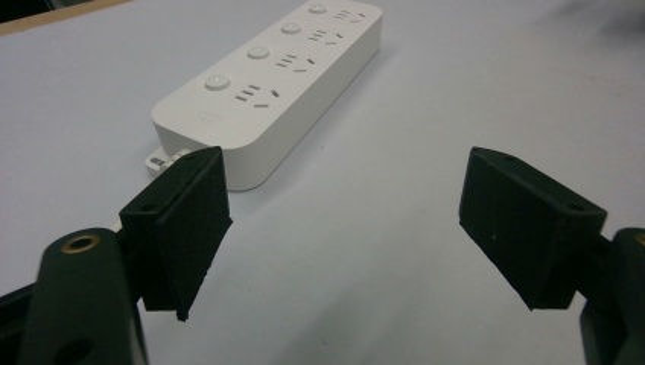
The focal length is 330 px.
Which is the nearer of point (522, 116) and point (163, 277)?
point (163, 277)

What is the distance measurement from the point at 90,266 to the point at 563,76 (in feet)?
1.062

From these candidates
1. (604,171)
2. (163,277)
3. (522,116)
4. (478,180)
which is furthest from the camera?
(522,116)

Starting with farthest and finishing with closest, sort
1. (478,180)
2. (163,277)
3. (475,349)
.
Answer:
(475,349)
(478,180)
(163,277)

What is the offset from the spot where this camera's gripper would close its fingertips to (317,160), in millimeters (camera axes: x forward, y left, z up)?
(88, 13, 15)

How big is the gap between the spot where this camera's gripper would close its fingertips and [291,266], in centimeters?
6.0

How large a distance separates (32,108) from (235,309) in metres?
0.224

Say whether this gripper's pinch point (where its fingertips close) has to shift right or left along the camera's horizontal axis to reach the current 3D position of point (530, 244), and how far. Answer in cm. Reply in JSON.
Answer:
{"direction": "right", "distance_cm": 4.1}

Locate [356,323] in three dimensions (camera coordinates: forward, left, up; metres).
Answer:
(0.135, -0.014, -0.057)

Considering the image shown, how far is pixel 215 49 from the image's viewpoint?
0.957 feet

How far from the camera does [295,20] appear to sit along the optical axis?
257 mm

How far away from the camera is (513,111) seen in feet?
0.753

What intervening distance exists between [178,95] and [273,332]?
0.139m

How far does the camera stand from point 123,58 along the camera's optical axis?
0.283m

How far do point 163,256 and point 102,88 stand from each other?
0.240 m

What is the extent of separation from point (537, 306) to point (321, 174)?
0.423 ft

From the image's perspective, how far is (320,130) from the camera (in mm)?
218

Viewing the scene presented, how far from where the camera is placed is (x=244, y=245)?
0.160 meters

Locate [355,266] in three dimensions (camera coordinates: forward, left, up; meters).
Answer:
(0.152, -0.015, -0.039)

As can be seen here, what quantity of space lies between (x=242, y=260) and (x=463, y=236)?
10.7 centimetres

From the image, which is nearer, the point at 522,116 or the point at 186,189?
the point at 186,189

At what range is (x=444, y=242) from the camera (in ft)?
0.524

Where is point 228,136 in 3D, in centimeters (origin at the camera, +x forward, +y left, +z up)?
(16.5, 4.7, 2.3)

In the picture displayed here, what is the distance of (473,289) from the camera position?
144 mm

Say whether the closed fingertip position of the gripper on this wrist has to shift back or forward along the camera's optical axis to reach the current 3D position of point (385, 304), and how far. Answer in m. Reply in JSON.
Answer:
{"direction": "forward", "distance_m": 0.028}

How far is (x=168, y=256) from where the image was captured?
7.2 centimetres

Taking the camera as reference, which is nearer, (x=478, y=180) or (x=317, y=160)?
(x=478, y=180)
